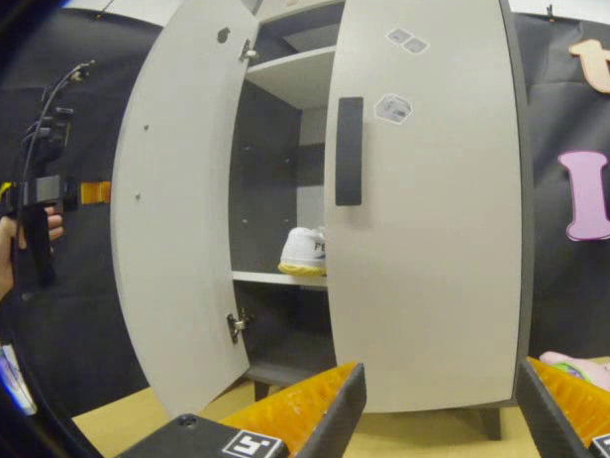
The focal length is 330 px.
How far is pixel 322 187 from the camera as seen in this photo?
78.9 cm

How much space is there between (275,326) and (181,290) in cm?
27.4

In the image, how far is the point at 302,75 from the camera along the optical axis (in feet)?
2.000

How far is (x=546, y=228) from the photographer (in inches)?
27.82

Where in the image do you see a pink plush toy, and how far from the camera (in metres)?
(588,368), 0.399 metres

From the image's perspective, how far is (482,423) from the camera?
0.406 meters

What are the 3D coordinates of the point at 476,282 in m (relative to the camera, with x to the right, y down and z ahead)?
(0.213, 0.077, 0.351)

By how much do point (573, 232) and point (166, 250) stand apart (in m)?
0.977

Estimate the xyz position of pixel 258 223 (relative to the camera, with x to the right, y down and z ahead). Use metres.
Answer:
(-0.099, -0.013, 0.671)

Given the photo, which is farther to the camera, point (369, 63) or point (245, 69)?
point (245, 69)

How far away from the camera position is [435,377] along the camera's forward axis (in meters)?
0.364

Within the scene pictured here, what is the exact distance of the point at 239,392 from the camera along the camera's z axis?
682 millimetres

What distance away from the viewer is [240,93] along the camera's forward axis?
585mm

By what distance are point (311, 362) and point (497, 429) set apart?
0.374 metres

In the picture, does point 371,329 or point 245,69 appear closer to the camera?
point 371,329

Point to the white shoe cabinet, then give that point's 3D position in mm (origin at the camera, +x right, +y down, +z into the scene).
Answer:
(311, 77), at (-16, -360, 617)

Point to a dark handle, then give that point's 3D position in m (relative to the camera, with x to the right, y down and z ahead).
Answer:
[348, 153], at (0.046, -0.101, 0.364)

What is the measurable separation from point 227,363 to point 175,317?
14.8cm

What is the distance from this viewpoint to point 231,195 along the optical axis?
1.944 ft

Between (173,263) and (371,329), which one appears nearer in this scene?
(371,329)
